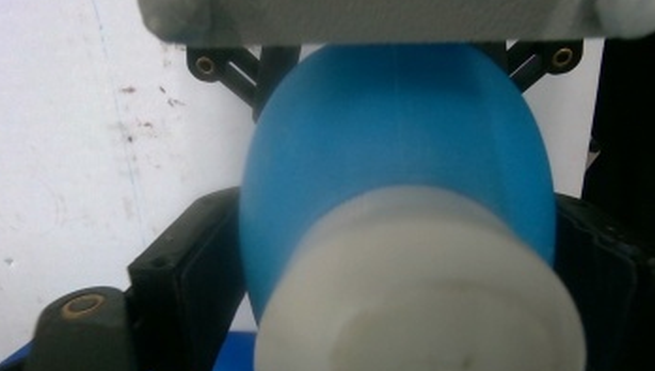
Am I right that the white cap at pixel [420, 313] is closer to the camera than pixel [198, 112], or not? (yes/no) yes
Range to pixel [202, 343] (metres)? 0.079
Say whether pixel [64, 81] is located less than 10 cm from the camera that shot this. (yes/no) no
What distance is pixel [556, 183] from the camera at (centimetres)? 25.1
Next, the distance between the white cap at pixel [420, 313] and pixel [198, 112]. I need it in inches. 9.7
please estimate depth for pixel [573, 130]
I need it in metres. 0.241
